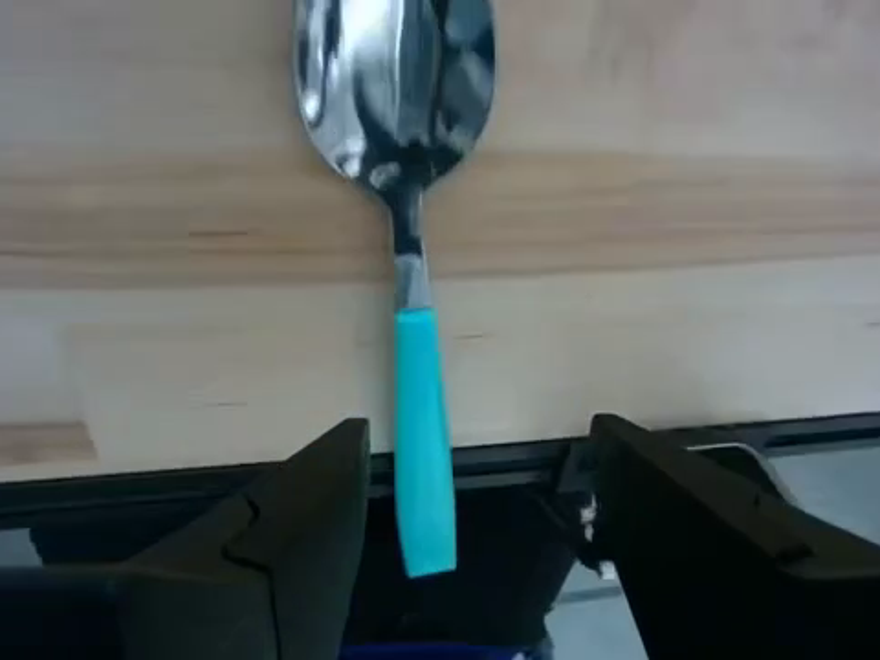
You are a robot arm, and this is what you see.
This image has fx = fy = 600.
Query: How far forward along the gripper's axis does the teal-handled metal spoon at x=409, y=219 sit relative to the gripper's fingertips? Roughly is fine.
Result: That'd be 0.04m.
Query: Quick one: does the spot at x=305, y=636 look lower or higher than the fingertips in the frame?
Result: The spot at x=305, y=636 is lower in the frame.
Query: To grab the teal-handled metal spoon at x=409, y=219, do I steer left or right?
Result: left
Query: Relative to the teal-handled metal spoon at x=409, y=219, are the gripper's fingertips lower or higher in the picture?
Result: In the picture, the gripper's fingertips appear lower than the teal-handled metal spoon at x=409, y=219.
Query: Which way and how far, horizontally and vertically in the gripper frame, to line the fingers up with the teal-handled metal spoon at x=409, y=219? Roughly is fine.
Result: Go 0.01m to the left and 0.03m up.
